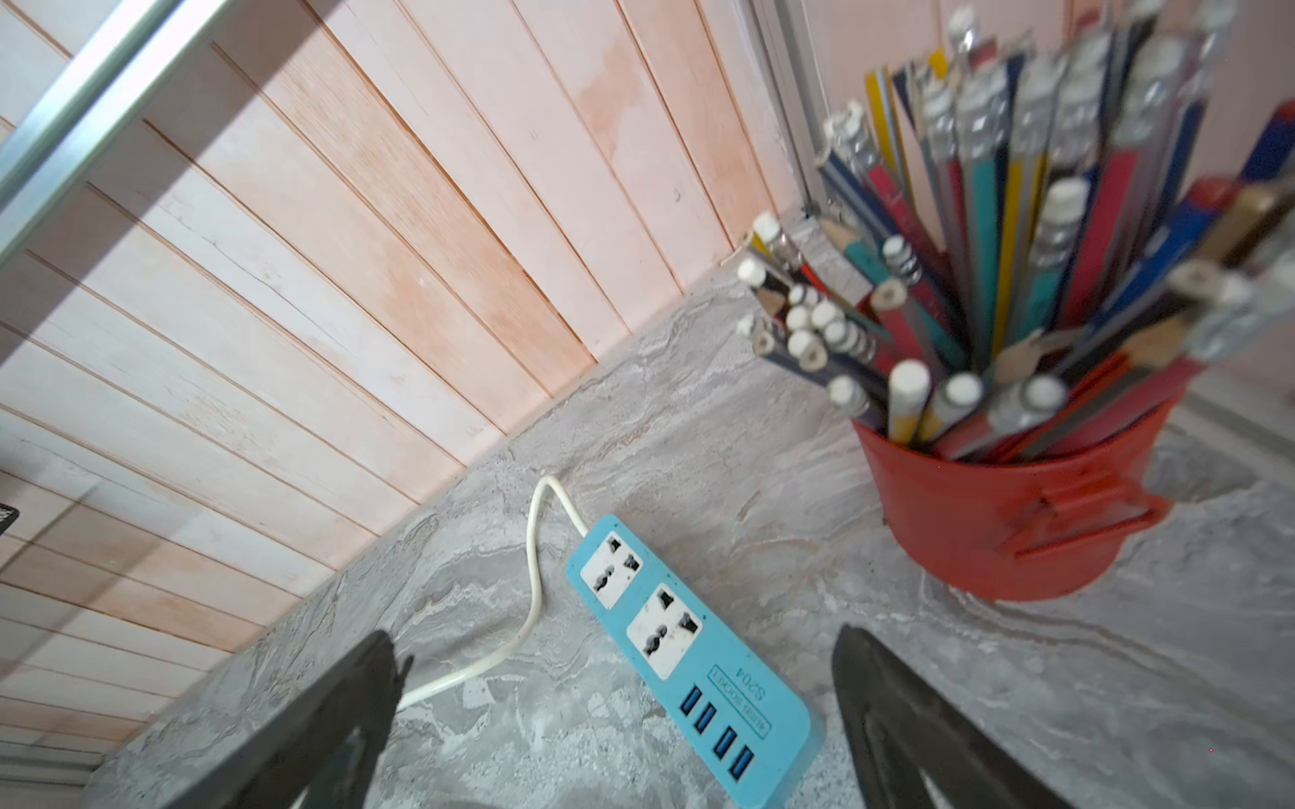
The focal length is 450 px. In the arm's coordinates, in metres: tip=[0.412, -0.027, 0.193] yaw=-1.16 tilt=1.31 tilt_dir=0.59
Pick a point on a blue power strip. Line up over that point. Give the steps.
Blue power strip: at (744, 720)
Where the gripper would land: (847, 781)
Error right in the image: about -0.032 m
Error up in the image: about 0.019 m
Image right, in the arm's axes = (cos(yaw), sin(yaw)) = (cos(-1.16), sin(-1.16)) = (0.399, -0.917)
Image up, in the arm's axes = (-sin(yaw), cos(yaw)) = (0.917, 0.399)
Move = error right * image right + error up * image up = -0.032 * (0.399, -0.917) + 0.019 * (0.917, 0.399) = (0.005, 0.037) m
Goal = tip + move = (0.412, -0.027) + (0.005, 0.037) = (0.417, 0.010) m
Distance to move = sqrt(0.005^2 + 0.037^2) = 0.037 m
Lined up already (within 0.02 m)? 0.037 >= 0.02, so no
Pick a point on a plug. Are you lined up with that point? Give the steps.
Plug: at (663, 630)
Where the gripper would land: (847, 781)
Error right in the image: about -0.070 m
Error up in the image: about 0.062 m
Image right, in the arm's axes = (cos(yaw), sin(yaw)) = (cos(-1.16), sin(-1.16)) = (0.399, -0.917)
Image up, in the arm's axes = (-sin(yaw), cos(yaw)) = (0.917, 0.399)
Move = error right * image right + error up * image up = -0.070 * (0.399, -0.917) + 0.062 * (0.917, 0.399) = (0.029, 0.089) m
Goal = tip + move = (0.412, -0.027) + (0.029, 0.089) = (0.441, 0.062) m
Distance to move = sqrt(0.029^2 + 0.089^2) = 0.094 m
Lined up (within 0.02 m)? 0.094 >= 0.02, so no
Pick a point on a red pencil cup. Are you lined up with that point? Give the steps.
Red pencil cup: at (1014, 532)
Where the gripper would land: (847, 781)
Error right in the image: about 0.093 m
Error up in the image: about 0.050 m
Image right, in the arm's axes = (cos(yaw), sin(yaw)) = (cos(-1.16), sin(-1.16)) = (0.399, -0.917)
Image up, in the arm's axes = (-sin(yaw), cos(yaw)) = (0.917, 0.399)
Move = error right * image right + error up * image up = 0.093 * (0.399, -0.917) + 0.050 * (0.917, 0.399) = (0.083, -0.065) m
Goal = tip + move = (0.412, -0.027) + (0.083, -0.065) = (0.495, -0.092) m
Distance to move = sqrt(0.083^2 + (-0.065)^2) = 0.105 m
Lined up (within 0.02 m)? 0.105 >= 0.02, so no
